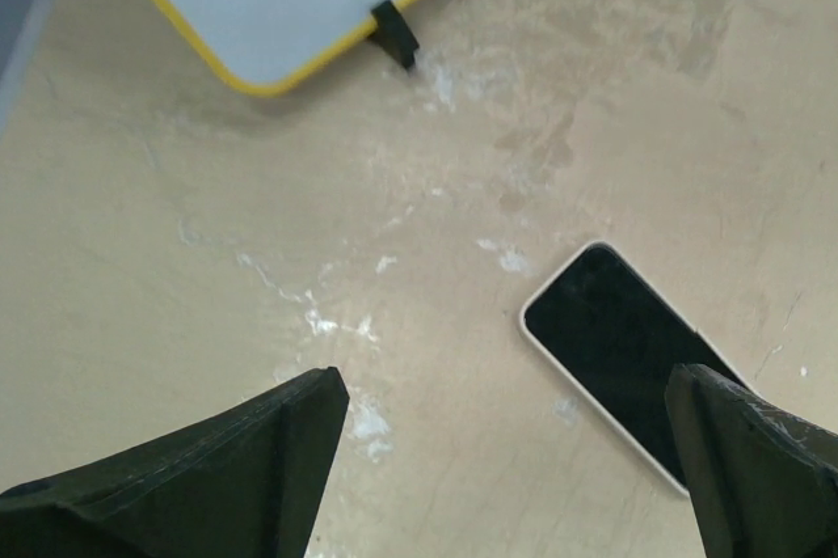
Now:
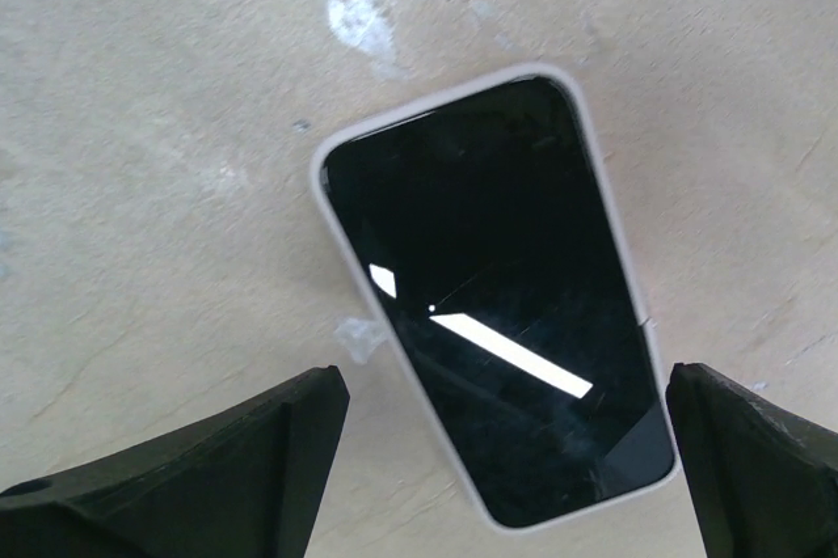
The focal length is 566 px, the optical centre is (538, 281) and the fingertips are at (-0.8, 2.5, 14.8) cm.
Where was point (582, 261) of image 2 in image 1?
[652, 312]
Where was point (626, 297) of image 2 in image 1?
[682, 324]
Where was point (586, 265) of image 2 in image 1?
[655, 313]
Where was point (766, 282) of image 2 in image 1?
[743, 291]
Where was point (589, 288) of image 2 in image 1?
[661, 325]
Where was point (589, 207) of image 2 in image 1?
[642, 286]
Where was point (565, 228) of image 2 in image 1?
[637, 300]
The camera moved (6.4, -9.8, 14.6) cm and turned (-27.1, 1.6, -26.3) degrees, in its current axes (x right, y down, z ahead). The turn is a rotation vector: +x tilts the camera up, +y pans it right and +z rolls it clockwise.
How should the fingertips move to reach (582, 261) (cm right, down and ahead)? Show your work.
Match in image 1: (652, 312)
Lens distortion: small
Corrected for the turn = (652, 312) rotated by (27.1, -1.6, 26.3) degrees = (680, 90)
Shift in y = 90 − 261 = -171 px
Pixels from centre = 90 − 281 = -191 px
Depth = (focal length × move down − pixels from centre × move ahead) ÷ shift = (566 × (-9.8) − (-191) × 14.6) ÷ (-171) = (-5546.8 − (-2788.6)) ÷ (-171) = -2758.2 ÷ (-171) = 16.1 cm
Right of the camera = (x − centre x) × depth ÷ focal length = (582 − 538) × 16.1 ÷ 566 = 1.3 cm
Down from the camera = (y − centre y) × depth ÷ focal length = (261 − 281) × 16.1 ÷ 566 = -0.6 cm
From the fingertips = (right, down, depth) − fingertips = (1.3, -0.6, 16.1) − (-0.8, 2.5, 14.8) = (2.1, -3.1, 1.3) cm
If I closed now, would that point be between the fingertips? no
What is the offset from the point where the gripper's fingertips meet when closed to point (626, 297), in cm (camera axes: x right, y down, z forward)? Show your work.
Match in image 1: (682, 324)
Lens distortion: small
Corrected for the turn = (682, 324) rotated by (27.1, -1.6, 26.3) degrees = (700, 116)
Shift in y = 116 − 297 = -181 px
Pixels from centre = 116 − 281 = -165 px
Depth = (focal length × move down − pixels from centre × move ahead) ÷ shift = (566 × (-9.8) − (-165) × 14.6) ÷ (-181) = (-5546.8 − (-2409)) ÷ (-181) = -3137.8 ÷ (-181) = 17.3 cm
Right of the camera = (x − centre x) × depth ÷ focal length = (626 − 538) × 17.3 ÷ 566 = 2.7 cm
Down from the camera = (y − centre y) × depth ÷ focal length = (297 − 281) × 17.3 ÷ 566 = 0.5 cm
From the fingertips = (right, down, depth) − fingertips = (2.7, 0.5, 17.3) − (-0.8, 2.5, 14.8) = (3.5, -2.0, 2.5) cm
If I closed now, would that point be between the fingertips? no
